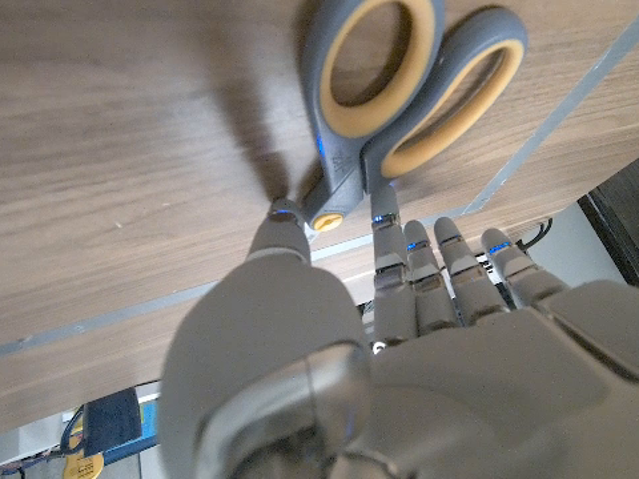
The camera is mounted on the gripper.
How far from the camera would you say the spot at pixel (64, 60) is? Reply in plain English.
The estimated depth of the spot at pixel (64, 60) from the camera is 8 cm.

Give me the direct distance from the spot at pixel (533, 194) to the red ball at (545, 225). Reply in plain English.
I don't see the red ball anywhere in the frame.

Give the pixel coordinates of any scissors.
(400, 80)

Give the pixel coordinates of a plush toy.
There isn't a plush toy in this view.

